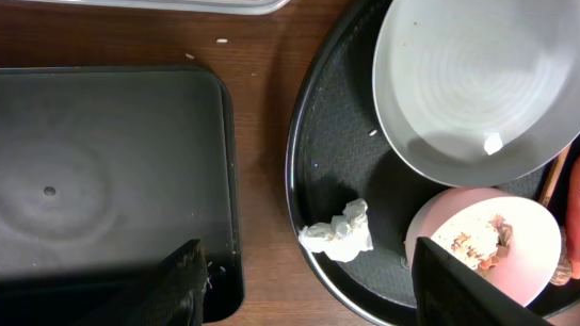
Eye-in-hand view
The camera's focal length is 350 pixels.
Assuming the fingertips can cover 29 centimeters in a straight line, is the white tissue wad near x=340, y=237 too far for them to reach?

No.

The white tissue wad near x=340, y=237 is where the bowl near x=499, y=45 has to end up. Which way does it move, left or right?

Left.

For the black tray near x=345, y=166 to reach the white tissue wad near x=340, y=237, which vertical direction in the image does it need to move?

Down.

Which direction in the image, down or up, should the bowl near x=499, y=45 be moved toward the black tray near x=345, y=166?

Down.

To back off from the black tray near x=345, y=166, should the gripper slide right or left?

Left.

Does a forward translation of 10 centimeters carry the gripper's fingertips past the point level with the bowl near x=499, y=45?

No.

